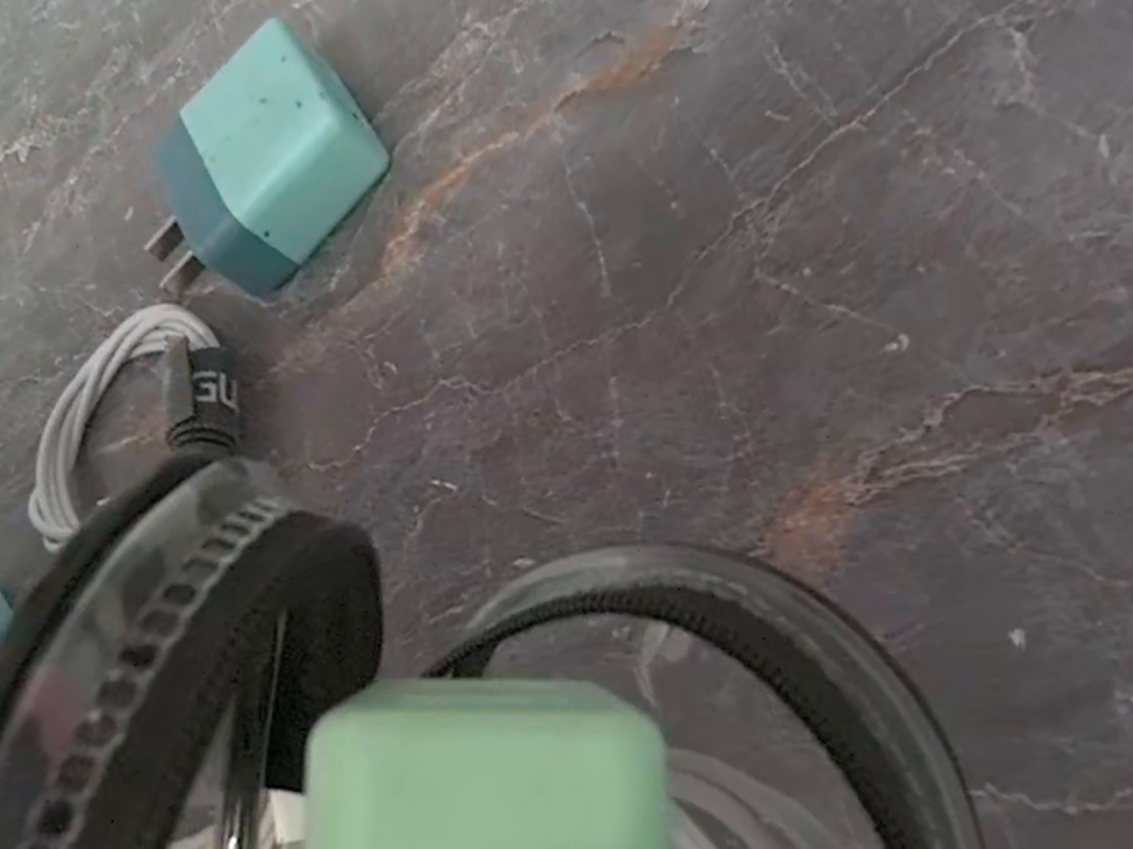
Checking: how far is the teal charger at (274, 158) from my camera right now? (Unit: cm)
It's about 24cm away.
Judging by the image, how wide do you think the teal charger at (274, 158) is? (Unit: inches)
Around 2in across.
